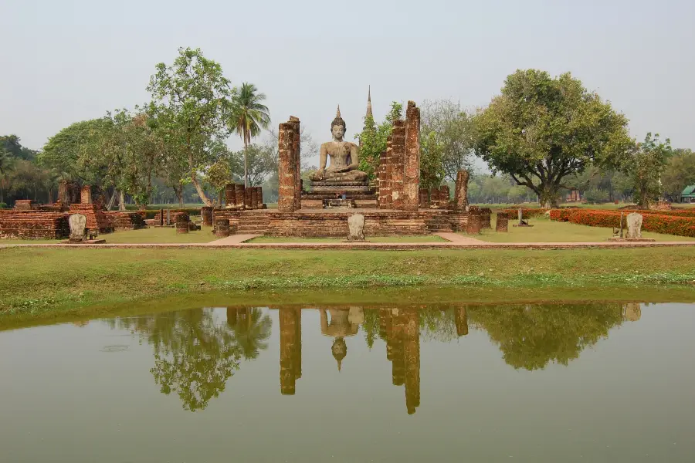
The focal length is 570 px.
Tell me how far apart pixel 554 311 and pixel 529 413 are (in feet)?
15.9

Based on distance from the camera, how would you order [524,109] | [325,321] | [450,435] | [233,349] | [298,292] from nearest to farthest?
[450,435] < [233,349] < [325,321] < [298,292] < [524,109]

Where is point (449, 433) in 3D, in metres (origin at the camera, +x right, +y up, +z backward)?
(0.96, -1.89, -5.37)

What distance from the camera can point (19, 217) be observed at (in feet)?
68.1

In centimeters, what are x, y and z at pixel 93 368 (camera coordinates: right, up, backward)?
(-321, -173, -724)

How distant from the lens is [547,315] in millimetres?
9891

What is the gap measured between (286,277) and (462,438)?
8117 mm

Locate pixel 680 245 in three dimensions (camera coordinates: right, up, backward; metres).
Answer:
(9.29, -0.38, -15.97)

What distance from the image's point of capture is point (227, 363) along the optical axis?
7.48 meters

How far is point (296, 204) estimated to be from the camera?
22422 millimetres

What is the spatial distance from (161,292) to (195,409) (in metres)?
6.30

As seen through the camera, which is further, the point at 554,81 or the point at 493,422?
the point at 554,81

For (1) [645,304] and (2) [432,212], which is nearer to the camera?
(1) [645,304]

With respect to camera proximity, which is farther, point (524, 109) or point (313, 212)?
point (524, 109)

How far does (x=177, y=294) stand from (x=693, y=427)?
30.6 feet

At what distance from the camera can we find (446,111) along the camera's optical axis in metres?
51.2

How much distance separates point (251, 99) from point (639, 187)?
103 feet

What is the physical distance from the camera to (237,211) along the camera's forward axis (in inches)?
861

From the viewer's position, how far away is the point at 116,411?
233 inches

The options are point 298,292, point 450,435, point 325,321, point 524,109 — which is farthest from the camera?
point 524,109

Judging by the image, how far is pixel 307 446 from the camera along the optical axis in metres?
5.14

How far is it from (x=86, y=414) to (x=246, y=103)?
45581mm

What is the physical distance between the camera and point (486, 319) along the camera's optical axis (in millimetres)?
9734
